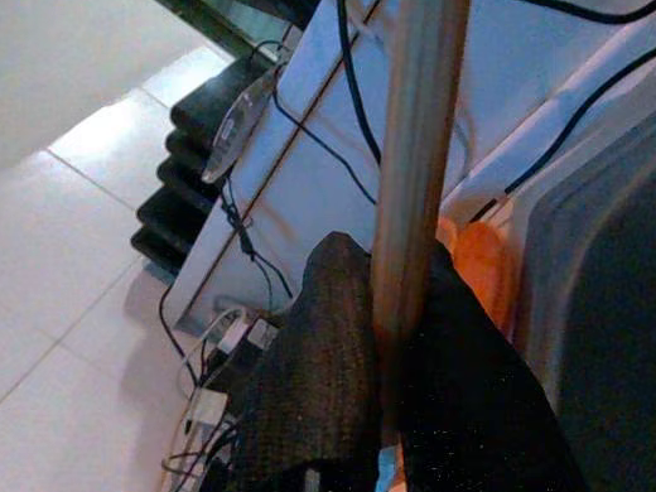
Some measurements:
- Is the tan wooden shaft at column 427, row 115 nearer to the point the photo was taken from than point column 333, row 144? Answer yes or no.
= Yes
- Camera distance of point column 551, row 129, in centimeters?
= 40.8
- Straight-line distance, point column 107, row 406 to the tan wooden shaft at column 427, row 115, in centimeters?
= 85.1
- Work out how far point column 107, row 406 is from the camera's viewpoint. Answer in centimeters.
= 79.4
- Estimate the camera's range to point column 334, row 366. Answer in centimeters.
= 6.2
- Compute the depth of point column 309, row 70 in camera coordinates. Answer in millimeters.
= 445
